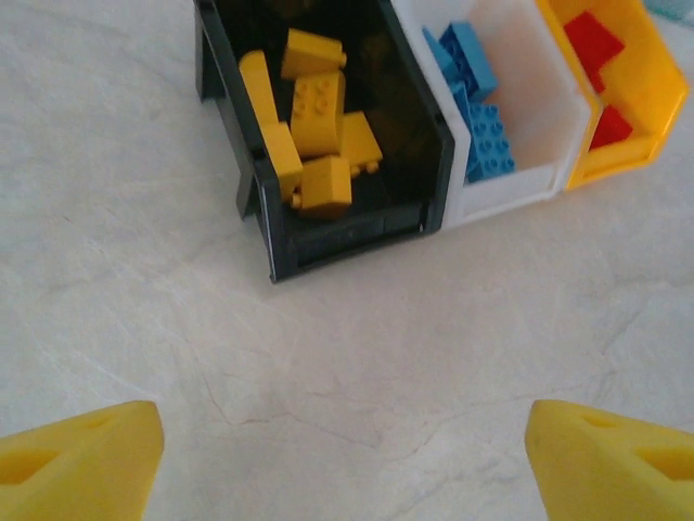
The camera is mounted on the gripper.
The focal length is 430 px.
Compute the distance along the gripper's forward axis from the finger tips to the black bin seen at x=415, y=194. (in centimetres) 20.6 cm
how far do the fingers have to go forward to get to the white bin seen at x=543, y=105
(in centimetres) 26.8 cm
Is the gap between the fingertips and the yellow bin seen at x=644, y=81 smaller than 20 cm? no
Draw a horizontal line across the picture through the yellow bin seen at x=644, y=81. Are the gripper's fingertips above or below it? below
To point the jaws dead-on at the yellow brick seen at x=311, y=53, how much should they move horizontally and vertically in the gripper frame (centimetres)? left 2.0 cm, up 7.3 cm
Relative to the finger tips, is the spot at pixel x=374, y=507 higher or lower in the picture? lower
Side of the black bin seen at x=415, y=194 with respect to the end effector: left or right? right
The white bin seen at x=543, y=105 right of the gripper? yes
